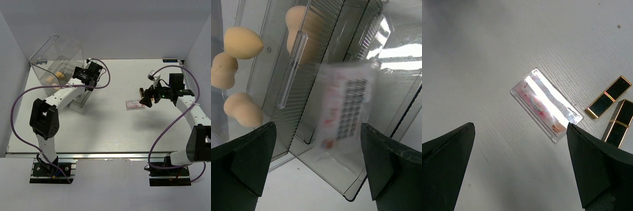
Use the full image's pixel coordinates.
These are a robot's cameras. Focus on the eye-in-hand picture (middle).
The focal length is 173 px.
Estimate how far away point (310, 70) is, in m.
0.192
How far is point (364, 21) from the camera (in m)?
0.246
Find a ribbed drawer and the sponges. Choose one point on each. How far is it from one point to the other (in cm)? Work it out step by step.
Ribbed drawer: pixel (406, 110), depth: about 25.2 cm
Sponges: pixel (242, 42), depth: about 20.9 cm
Offset in the image plane: about 23.5 cm
Depth offset = 25.2 - 20.9 = 4.3 cm
Distance = sqrt(offset in the image plane^2 + depth offset^2) = sqrt(23.5^2 + 4.3^2) = 23.9 cm
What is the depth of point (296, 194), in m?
0.378
